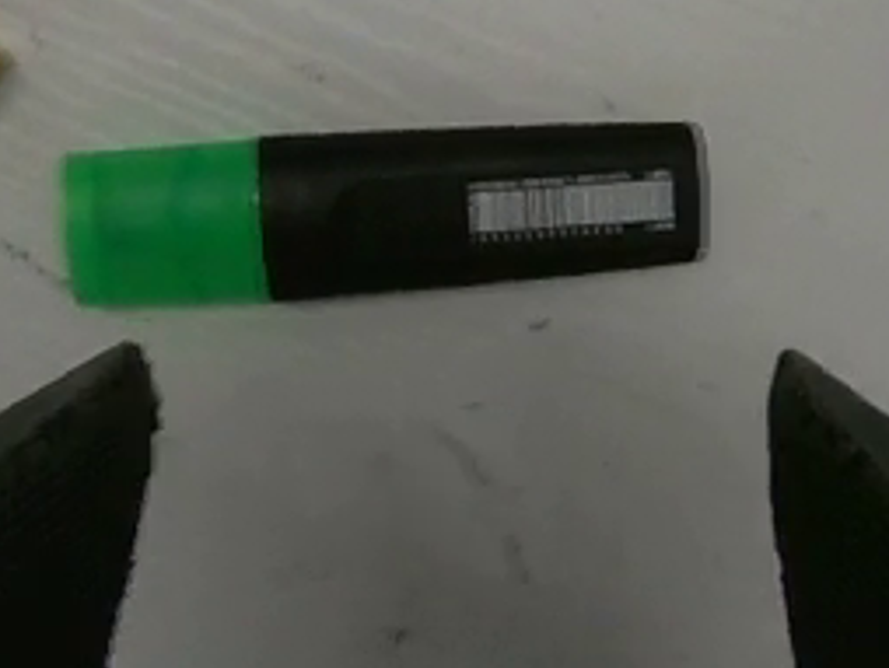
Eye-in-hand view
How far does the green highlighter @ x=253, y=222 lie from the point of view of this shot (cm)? ~22.0 cm
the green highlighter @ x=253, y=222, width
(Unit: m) ~0.025 m
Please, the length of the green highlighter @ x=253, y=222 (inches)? ~4.1 in
